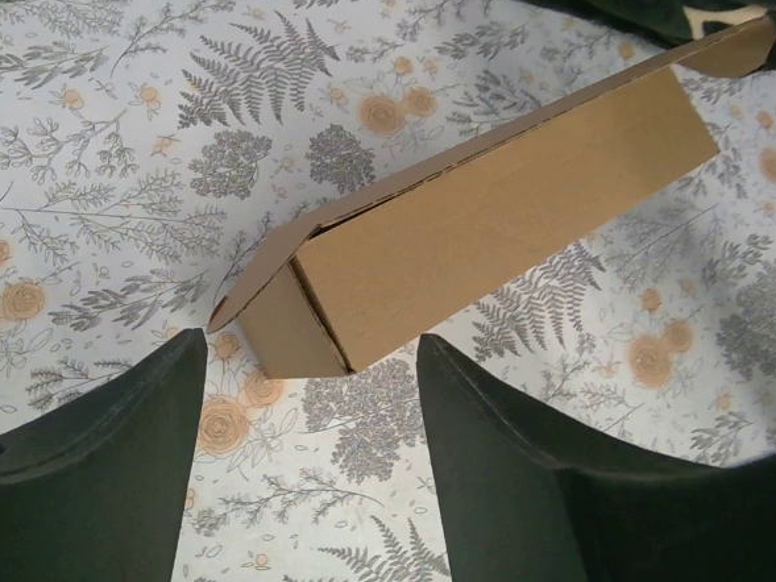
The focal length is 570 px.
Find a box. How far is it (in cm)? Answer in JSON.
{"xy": [360, 273], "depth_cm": 24.5}
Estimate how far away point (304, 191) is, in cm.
45.7
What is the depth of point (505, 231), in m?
0.270
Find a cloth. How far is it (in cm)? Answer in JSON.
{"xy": [42, 154], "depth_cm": 41.8}
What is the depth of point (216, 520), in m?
0.379
